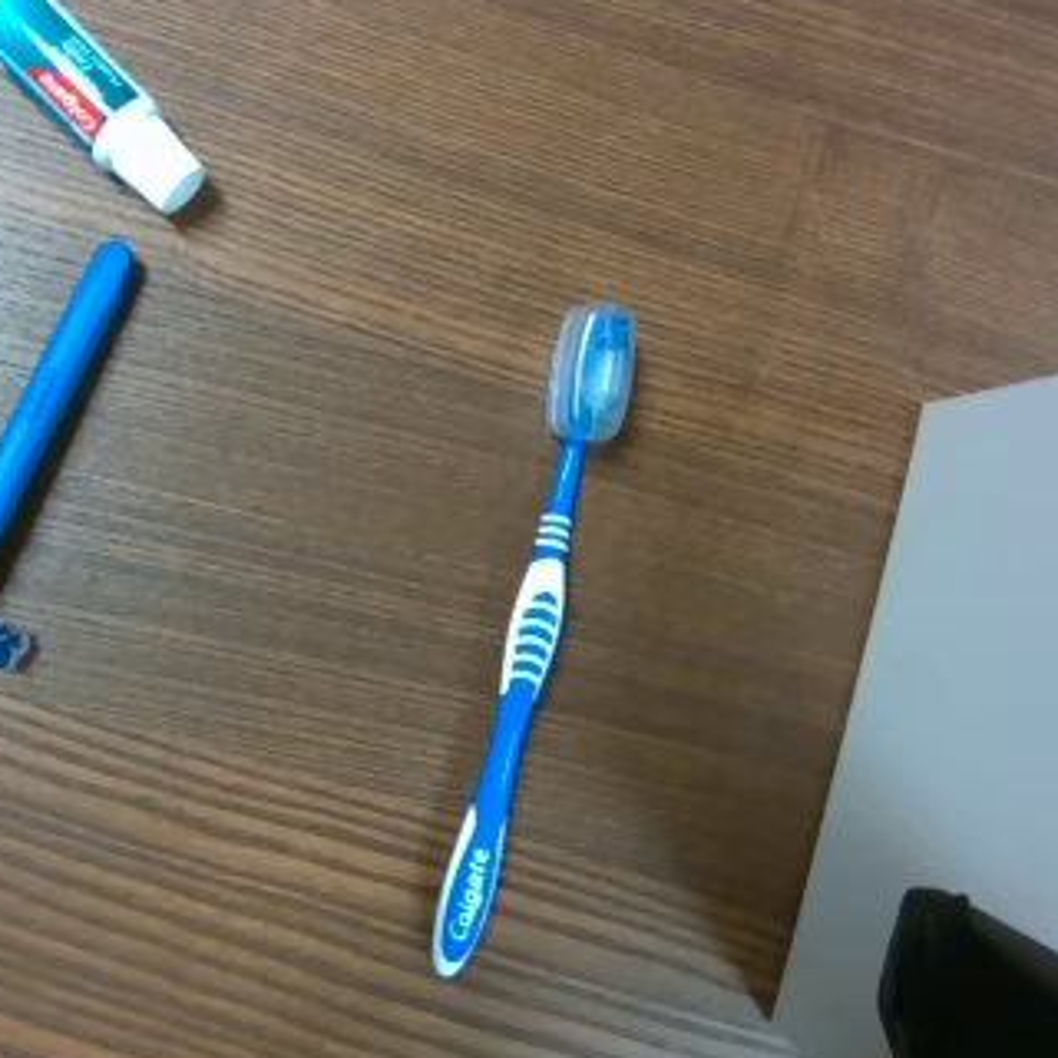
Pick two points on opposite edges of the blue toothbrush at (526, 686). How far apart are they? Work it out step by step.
True size ≈ 18.1 cm
Edge pixels: (468, 961), (607, 305)
Size in pixels = √((607 − 468)² + (961 − 305)²) = 671 px
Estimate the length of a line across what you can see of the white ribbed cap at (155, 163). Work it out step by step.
True size ≈ 2.4 cm
Edge pixels: (118, 127), (191, 199)
Size in pixels = √((191 − 118)² + (199 − 127)²) = 103 px
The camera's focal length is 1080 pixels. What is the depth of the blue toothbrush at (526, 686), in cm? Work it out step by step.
Distance = focal length × true size / size in pixels = 1080 × 18.1 / 671 = 29.1 cm
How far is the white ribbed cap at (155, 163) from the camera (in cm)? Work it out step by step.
Distance = focal length × true size / size in pixels = 1080 × 2.4 / 103 = 25.2 cm
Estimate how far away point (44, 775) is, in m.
0.286
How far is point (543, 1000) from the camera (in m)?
0.299
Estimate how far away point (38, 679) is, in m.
0.286
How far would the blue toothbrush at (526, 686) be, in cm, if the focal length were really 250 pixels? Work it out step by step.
Distance = focal length × true size / size in pixels = 250 × 18.1 / 671 = 6.7 cm
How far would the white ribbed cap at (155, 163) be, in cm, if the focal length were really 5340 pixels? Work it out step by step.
Distance = focal length × true size / size in pixels = 5340 × 2.4 / 103 = 124.4 cm
